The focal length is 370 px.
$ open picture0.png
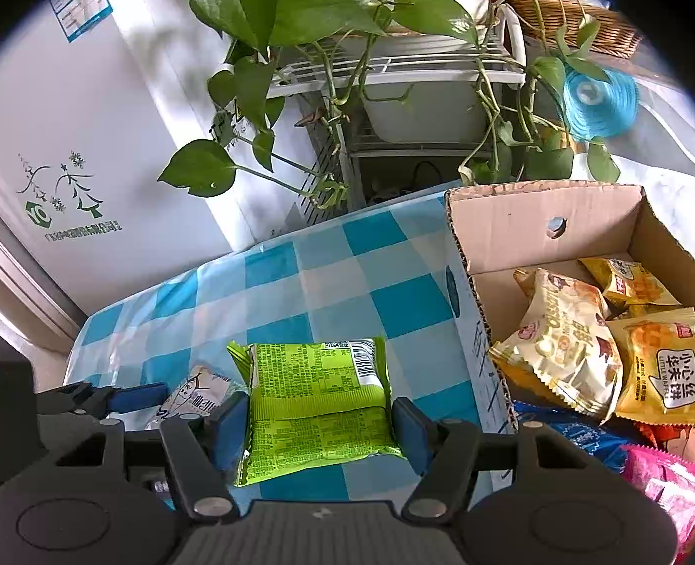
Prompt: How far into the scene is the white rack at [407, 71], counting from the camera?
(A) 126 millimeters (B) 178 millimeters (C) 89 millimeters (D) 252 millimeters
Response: D

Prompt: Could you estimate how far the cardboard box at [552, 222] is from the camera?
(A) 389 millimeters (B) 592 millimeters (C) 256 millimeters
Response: C

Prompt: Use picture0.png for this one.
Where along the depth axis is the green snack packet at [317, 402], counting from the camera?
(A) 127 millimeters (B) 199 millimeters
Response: A

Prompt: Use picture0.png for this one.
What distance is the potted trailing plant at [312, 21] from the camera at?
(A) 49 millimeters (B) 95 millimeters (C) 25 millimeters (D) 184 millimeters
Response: D

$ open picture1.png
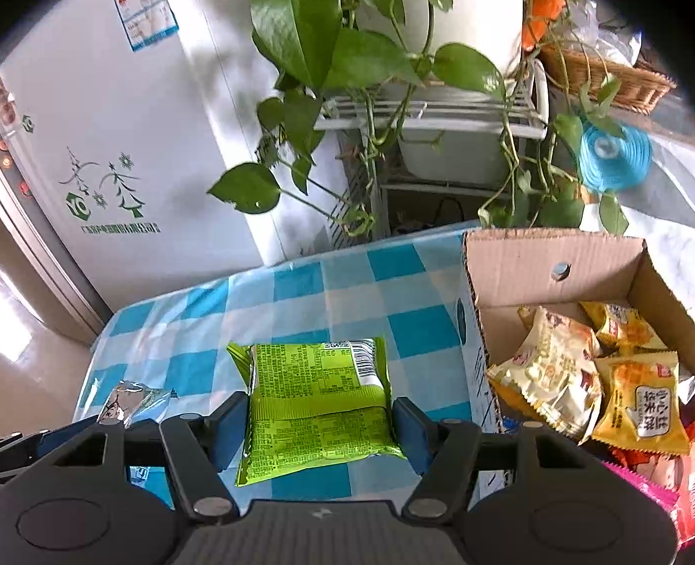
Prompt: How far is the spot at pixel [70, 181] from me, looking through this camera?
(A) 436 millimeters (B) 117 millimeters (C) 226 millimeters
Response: A

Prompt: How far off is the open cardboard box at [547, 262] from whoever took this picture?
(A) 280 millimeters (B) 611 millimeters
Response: A

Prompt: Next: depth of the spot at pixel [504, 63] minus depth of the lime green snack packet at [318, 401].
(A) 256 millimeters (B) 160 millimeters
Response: B

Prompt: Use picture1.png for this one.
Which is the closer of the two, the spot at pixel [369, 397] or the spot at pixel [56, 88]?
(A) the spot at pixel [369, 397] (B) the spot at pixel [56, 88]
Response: A

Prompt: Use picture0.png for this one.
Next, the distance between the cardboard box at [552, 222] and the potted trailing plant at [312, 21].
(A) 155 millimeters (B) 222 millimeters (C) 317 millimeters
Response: B

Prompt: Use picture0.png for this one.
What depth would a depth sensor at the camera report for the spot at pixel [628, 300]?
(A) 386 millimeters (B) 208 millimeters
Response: B

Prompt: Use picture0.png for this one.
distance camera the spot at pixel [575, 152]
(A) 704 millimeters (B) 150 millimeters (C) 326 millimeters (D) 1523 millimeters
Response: C

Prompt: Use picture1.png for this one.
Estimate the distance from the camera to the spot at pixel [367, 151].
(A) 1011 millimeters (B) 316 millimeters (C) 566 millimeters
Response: B

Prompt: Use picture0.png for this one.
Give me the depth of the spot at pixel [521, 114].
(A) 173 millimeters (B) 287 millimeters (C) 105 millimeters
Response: B

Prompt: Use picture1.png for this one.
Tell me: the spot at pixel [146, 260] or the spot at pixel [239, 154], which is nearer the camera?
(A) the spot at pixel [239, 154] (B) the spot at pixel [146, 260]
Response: A

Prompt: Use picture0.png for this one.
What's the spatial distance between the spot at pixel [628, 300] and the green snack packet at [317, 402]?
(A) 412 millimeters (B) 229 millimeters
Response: B

